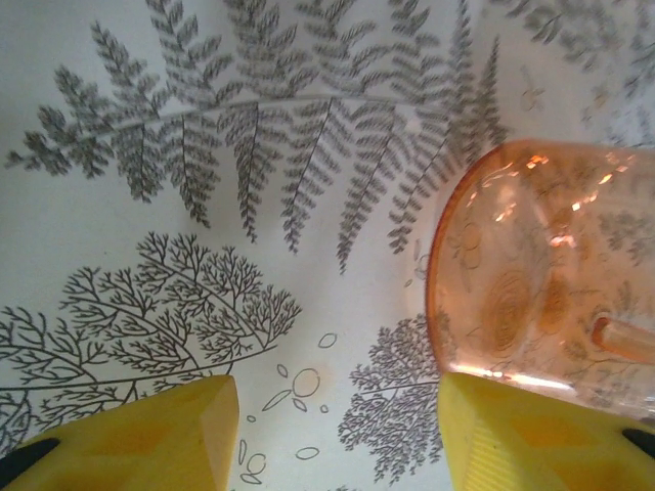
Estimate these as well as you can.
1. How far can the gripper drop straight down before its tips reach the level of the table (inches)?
1.0 inches.
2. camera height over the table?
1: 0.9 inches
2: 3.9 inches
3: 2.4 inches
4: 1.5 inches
2
